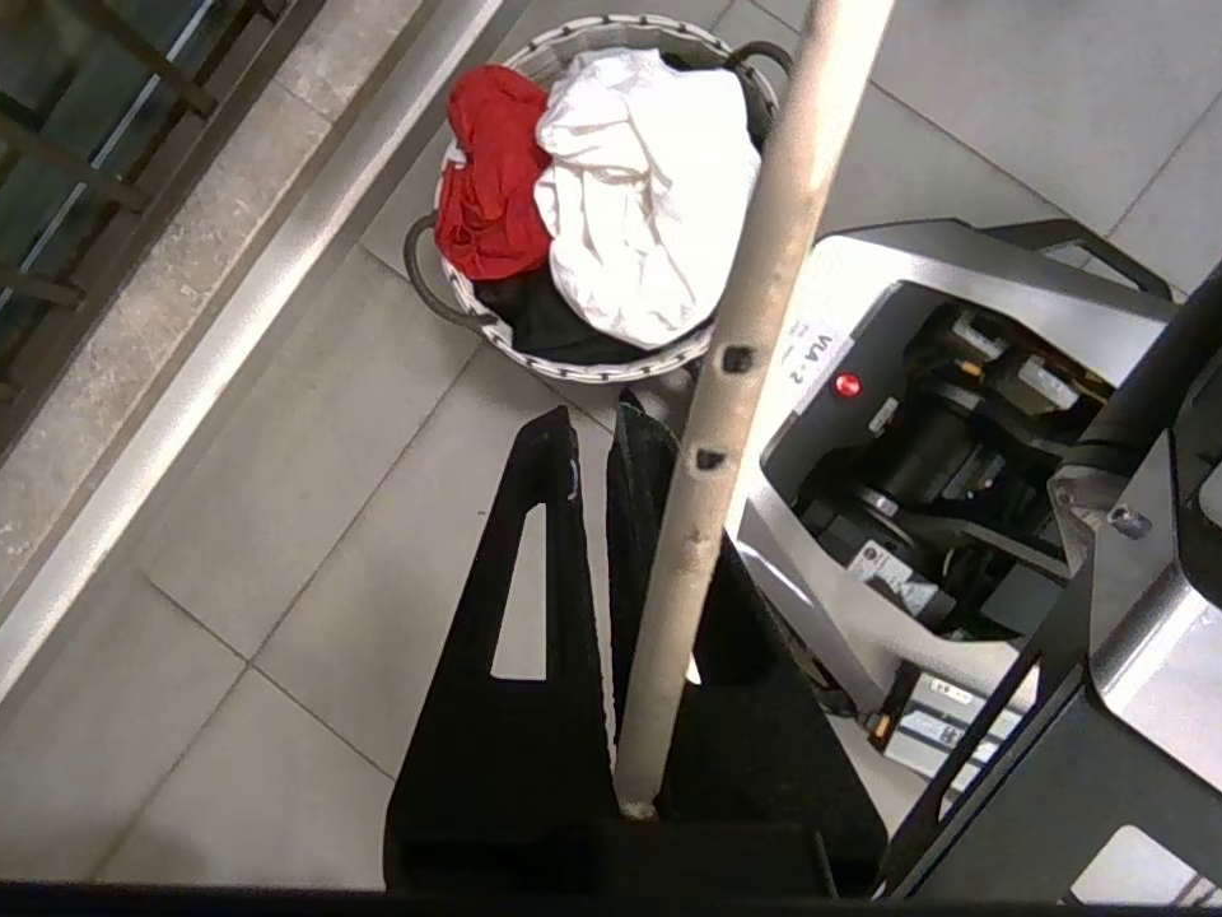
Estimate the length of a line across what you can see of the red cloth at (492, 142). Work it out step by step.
Physical size ≈ 20.5 cm
Edges: (492, 65), (492, 279)
Size in pixels = 279 − 65 = 214 px
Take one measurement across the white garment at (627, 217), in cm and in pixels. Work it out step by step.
Physical size ≈ 24.4 cm
Edges: (597, 329), (669, 67)
Size in pixels = √((669 − 597)² + (329 − 67)²) = 272 px
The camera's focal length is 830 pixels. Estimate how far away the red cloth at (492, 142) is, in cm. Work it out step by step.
Depth = focal length × physical size ÷ size in pixels = 830 × 20.5 ÷ 214 = 79.5 cm
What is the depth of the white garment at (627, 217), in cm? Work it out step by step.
Depth = focal length × physical size ÷ size in pixels = 830 × 24.4 ÷ 272 = 74.5 cm
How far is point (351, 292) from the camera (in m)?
1.200
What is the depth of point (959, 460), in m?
0.961
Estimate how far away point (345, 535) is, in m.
1.226
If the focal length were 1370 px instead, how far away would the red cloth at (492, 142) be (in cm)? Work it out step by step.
Depth = focal length × physical size ÷ size in pixels = 1370 × 20.5 ÷ 214 = 131.2 cm
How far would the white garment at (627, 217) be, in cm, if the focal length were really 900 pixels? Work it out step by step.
Depth = focal length × physical size ÷ size in pixels = 900 × 24.4 ÷ 272 = 80.7 cm
